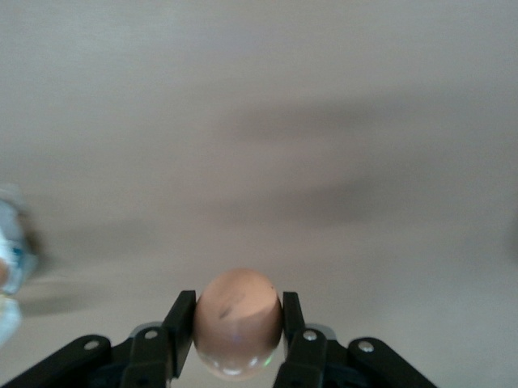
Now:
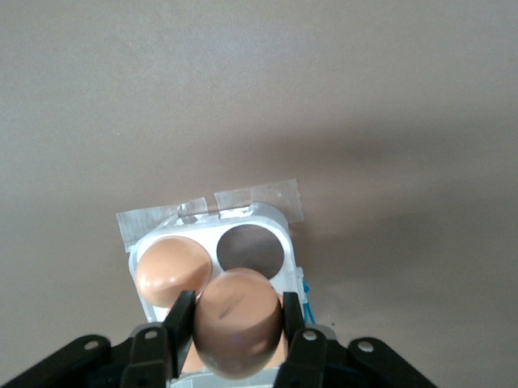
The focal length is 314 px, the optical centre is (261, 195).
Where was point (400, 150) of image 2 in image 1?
[76, 170]
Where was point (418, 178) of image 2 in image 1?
[91, 188]
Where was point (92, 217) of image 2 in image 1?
out of view
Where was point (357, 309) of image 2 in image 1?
[72, 267]
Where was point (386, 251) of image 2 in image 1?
[82, 231]
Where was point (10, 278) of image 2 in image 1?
out of view
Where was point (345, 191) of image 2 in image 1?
[46, 193]
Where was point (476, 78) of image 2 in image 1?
[113, 131]
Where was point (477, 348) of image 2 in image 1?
[154, 292]
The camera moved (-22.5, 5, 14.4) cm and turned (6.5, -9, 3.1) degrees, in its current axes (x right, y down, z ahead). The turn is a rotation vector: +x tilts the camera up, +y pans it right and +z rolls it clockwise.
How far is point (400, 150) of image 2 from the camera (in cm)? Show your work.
Match in image 1: (76, 170)
Lens distortion: small
Corrected for the turn = (76, 170) rotated by (-6.5, 9, -3.1) degrees = (137, 214)
Shift in x = 137 − 400 = -263 px
Pixels from centre = 137 − 261 = -124 px
Depth = (focal length × move right − pixels from centre × move ahead) ÷ shift = (314 × (-22.5) − (-124) × 14.4) ÷ (-263) = (-7065 − (-1785.6)) ÷ (-263) = -5279.4 ÷ (-263) = 20.1 cm
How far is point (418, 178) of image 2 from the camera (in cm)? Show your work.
Match in image 1: (91, 188)
Lens distortion: small
Corrected for the turn = (91, 188) rotated by (-6.5, 9, -3.1) degrees = (150, 230)
Shift in x = 150 − 418 = -268 px
Pixels from centre = 150 − 261 = -111 px
Depth = (focal length × move right − pixels from centre × move ahead) ÷ shift = (314 × (-22.5) − (-111) × 14.4) ÷ (-268) = (-7065 − (-1598.4)) ÷ (-268) = -5466.6 ÷ (-268) = 20.4 cm
